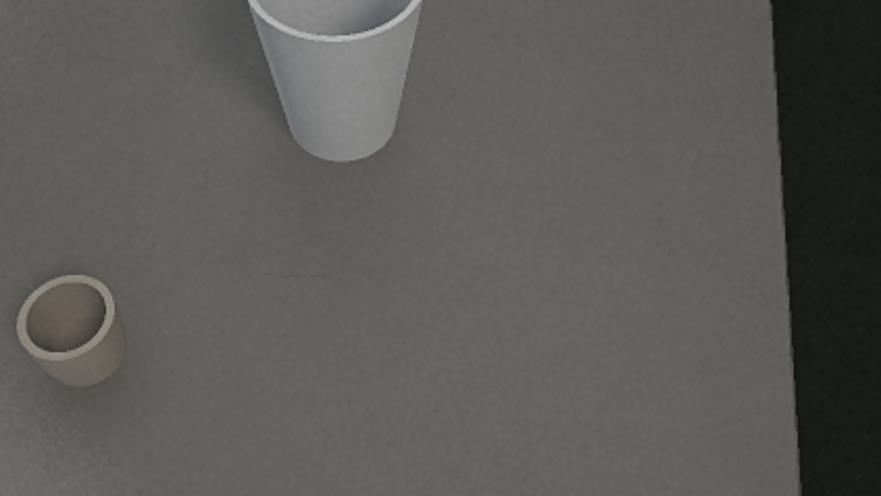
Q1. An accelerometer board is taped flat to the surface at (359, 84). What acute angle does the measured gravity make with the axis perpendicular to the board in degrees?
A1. 83

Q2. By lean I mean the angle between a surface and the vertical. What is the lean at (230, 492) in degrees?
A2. 90

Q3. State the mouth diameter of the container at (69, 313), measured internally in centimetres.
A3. 3.1

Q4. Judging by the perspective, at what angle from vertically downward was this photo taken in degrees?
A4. 31

